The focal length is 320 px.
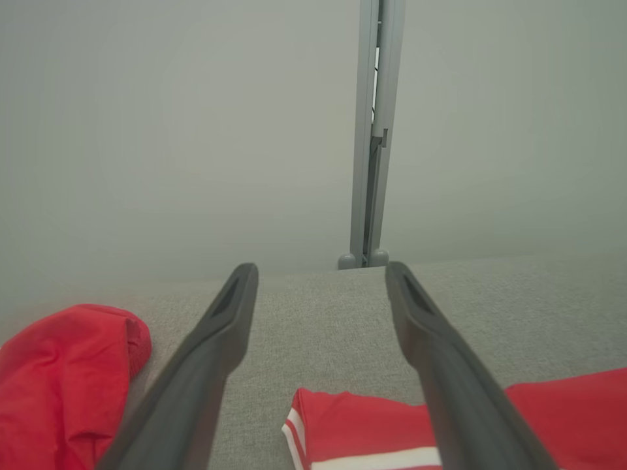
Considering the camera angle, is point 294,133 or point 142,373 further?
point 294,133

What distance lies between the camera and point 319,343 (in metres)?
0.284

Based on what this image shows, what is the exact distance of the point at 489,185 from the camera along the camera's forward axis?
680 millimetres

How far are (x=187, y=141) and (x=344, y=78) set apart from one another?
0.985 ft

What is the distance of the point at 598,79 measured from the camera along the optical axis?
0.602 meters

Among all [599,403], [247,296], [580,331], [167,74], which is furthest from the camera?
[167,74]

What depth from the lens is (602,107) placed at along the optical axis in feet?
2.048

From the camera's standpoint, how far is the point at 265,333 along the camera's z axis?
0.299m

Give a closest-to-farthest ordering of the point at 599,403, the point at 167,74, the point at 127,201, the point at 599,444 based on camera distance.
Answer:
1. the point at 599,444
2. the point at 599,403
3. the point at 167,74
4. the point at 127,201

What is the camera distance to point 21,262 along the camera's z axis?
2.109ft

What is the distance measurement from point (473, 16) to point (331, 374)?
25.13 inches

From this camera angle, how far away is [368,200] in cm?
68.2

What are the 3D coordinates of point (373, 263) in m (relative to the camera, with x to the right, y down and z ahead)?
(0.142, 0.067, 0.739)

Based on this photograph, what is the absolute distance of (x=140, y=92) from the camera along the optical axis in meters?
0.545

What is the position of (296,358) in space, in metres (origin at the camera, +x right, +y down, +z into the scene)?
(-0.014, 0.106, 0.268)

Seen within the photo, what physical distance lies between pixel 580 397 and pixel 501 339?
2.88 inches

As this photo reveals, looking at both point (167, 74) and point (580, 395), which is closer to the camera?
point (580, 395)

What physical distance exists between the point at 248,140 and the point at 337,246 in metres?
0.286

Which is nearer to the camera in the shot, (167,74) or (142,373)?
(142,373)

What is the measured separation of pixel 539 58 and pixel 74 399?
822 millimetres

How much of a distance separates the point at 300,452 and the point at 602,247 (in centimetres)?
95.1

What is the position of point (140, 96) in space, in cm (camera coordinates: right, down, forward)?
(-28.9, -23.1, 54.8)

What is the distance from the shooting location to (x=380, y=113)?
60.9 cm
